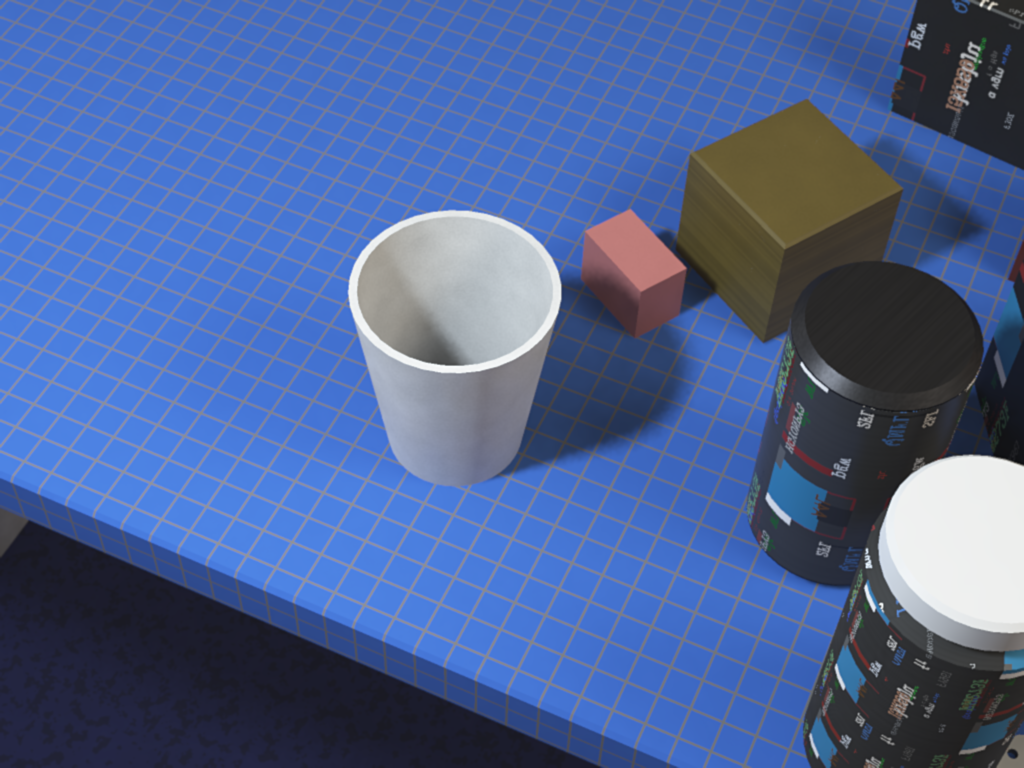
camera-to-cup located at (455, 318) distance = 69.2 cm
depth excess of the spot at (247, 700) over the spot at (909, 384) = 94.7 cm
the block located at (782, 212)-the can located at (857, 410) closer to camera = The can
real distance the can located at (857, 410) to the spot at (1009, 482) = 6.8 cm
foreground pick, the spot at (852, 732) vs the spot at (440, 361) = The spot at (852, 732)
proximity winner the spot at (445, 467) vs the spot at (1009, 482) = The spot at (1009, 482)
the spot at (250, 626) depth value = 156.3 cm
